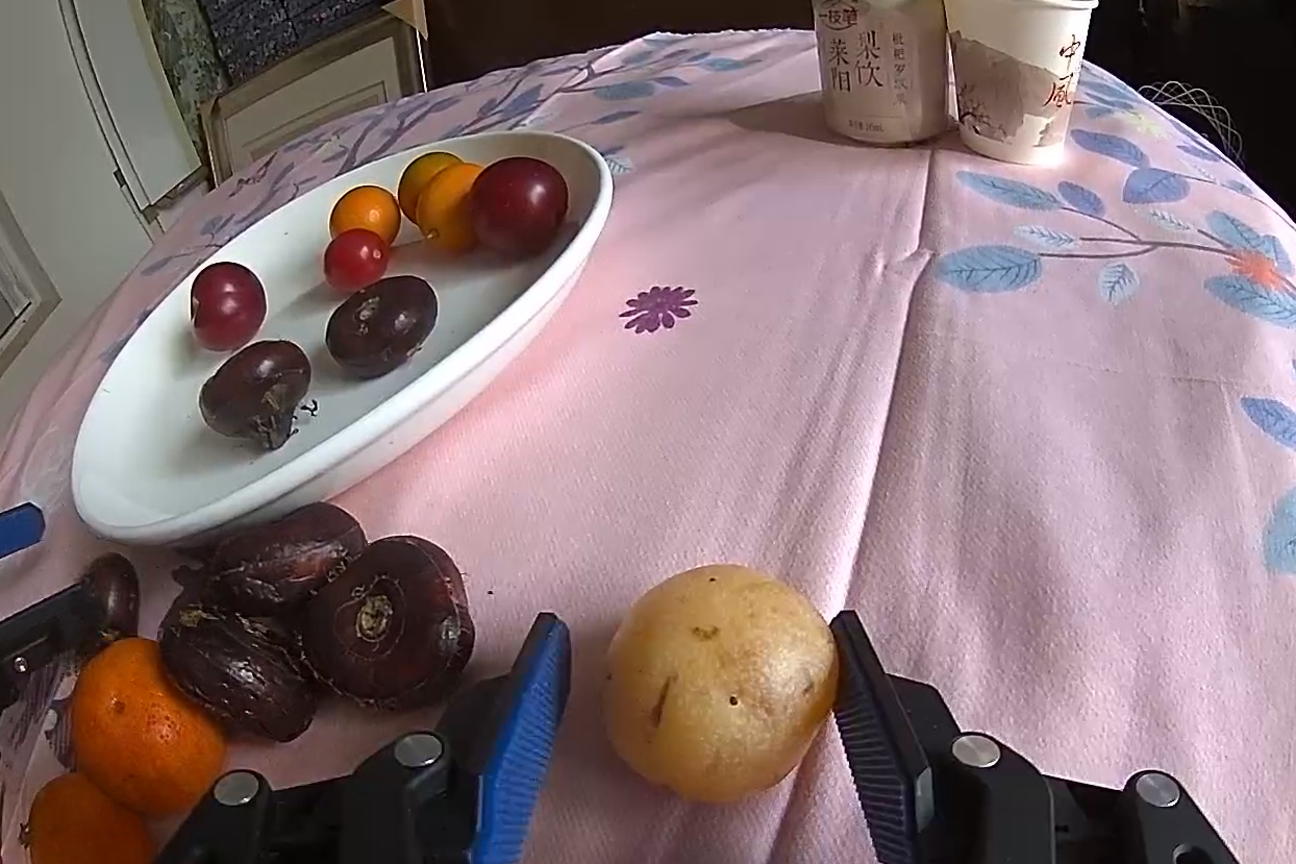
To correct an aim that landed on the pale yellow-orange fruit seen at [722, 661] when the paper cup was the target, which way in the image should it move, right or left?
right
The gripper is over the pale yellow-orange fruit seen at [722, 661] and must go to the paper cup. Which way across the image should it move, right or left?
right
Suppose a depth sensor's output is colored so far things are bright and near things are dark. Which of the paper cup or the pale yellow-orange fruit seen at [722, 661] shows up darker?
the pale yellow-orange fruit
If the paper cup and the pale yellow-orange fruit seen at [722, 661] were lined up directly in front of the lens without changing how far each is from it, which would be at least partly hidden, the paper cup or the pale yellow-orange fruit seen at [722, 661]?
the paper cup
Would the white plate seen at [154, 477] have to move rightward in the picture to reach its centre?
yes
